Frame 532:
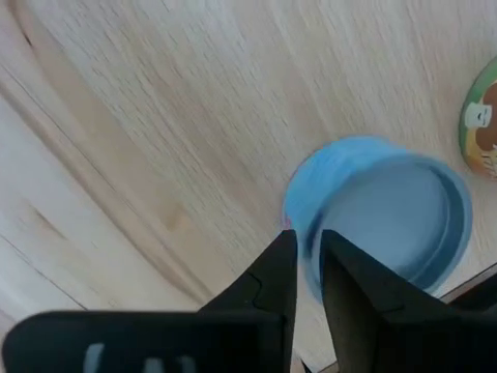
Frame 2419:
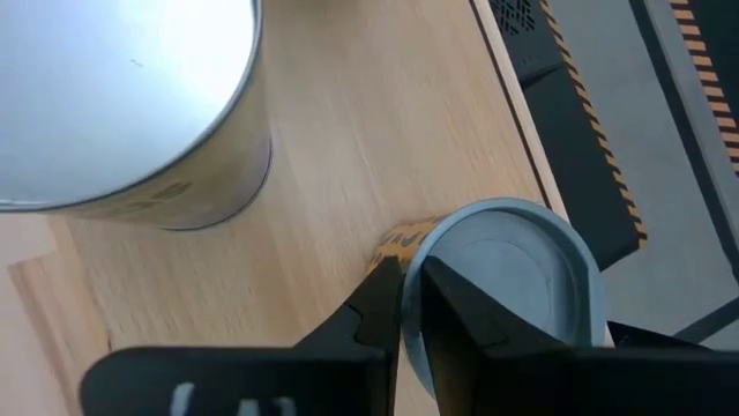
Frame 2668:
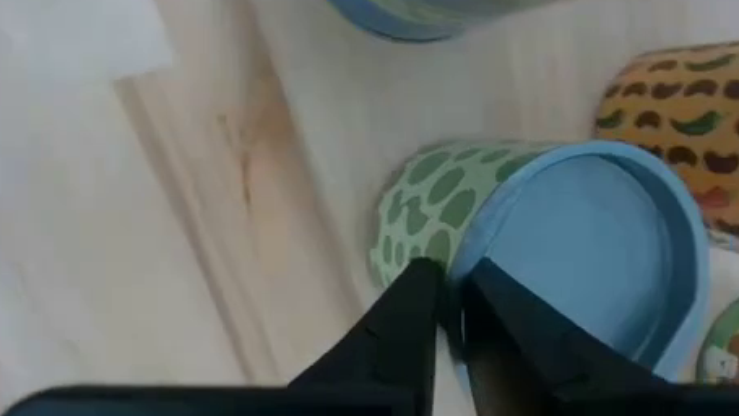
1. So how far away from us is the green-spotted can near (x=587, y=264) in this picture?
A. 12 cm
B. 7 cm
A. 12 cm
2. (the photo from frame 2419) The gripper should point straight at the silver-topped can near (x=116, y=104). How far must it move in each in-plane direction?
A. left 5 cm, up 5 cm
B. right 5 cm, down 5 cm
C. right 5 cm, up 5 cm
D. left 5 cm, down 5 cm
A. left 5 cm, up 5 cm
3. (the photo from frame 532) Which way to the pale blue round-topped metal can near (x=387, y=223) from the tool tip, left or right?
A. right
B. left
A. right
